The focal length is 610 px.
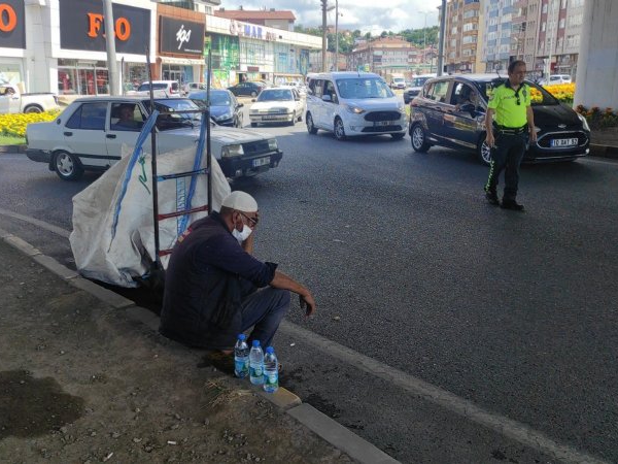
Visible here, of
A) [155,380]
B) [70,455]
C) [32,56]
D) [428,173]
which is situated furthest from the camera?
[32,56]

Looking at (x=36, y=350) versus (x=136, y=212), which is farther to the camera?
(x=136, y=212)

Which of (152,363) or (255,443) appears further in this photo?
(152,363)

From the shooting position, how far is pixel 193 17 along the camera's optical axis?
48398 millimetres

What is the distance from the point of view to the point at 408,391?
3.90 meters

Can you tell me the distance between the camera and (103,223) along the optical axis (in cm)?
555

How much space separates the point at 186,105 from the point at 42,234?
4.41 metres

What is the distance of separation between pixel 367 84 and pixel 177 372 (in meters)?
15.5

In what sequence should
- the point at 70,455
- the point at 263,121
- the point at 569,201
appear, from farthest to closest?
the point at 263,121, the point at 569,201, the point at 70,455

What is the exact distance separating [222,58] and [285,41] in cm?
1775

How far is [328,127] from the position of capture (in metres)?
18.6

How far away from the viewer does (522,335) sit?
15.3 ft

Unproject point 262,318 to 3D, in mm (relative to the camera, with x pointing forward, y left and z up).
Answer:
(4074, 313, -572)

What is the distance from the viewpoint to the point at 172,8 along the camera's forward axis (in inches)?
1790

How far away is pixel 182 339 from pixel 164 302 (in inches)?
11.2

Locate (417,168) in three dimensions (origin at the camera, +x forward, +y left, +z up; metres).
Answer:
(12.41, -2.18, 1.27)

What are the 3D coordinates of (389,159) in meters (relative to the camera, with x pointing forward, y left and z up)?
(13.84, -1.81, 1.63)

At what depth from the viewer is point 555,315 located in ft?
16.5

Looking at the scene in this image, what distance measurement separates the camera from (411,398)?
12.5 ft

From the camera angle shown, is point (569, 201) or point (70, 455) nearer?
point (70, 455)

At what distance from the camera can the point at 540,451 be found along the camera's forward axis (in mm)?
3271

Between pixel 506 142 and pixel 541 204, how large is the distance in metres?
1.10

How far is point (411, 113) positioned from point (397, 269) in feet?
31.6
